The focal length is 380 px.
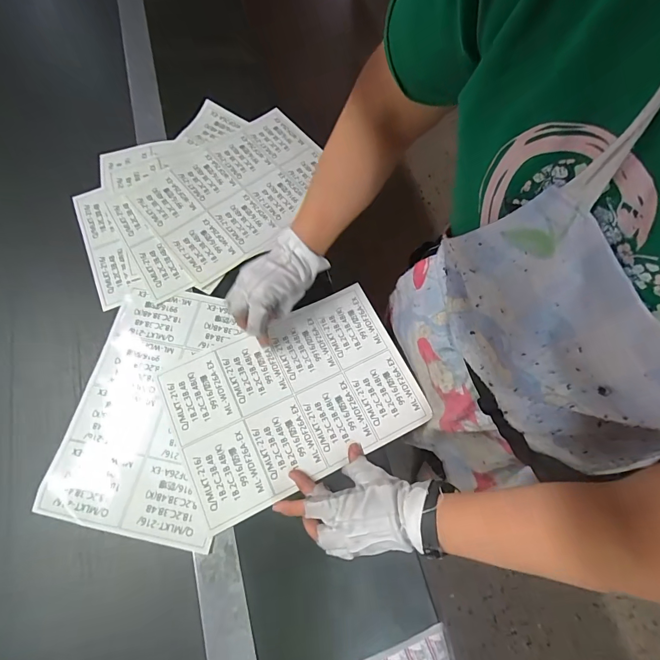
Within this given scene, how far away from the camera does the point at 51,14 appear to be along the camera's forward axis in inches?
34.92

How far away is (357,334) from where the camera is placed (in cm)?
52.1

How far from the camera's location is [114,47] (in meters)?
1.07

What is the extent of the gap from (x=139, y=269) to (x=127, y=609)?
592mm

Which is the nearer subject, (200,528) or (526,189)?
(526,189)

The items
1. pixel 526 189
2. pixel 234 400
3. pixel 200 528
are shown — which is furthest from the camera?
pixel 234 400

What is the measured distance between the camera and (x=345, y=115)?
370 millimetres

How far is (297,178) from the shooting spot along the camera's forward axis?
613 mm

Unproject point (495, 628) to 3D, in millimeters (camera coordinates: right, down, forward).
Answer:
(451, 815, 1048)

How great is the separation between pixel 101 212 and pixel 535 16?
1.949ft

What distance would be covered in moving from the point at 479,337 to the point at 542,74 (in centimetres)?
17.0

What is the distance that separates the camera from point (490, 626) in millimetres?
1051

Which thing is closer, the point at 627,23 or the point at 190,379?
the point at 627,23

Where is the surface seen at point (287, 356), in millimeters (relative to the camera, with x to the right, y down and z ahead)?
(-57, 34, 508)

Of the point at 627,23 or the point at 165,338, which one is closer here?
the point at 627,23

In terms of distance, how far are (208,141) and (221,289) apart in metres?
0.27

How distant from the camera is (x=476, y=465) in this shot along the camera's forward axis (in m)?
0.51

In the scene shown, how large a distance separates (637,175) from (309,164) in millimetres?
522

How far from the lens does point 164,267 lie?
0.54 metres

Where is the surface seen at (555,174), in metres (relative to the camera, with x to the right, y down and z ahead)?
(0.119, -0.082, 0.202)

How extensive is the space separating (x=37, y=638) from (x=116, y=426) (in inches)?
16.62

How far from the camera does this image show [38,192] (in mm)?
1161

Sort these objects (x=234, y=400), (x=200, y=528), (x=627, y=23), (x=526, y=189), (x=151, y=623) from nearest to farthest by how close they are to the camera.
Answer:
1. (x=627, y=23)
2. (x=526, y=189)
3. (x=200, y=528)
4. (x=234, y=400)
5. (x=151, y=623)
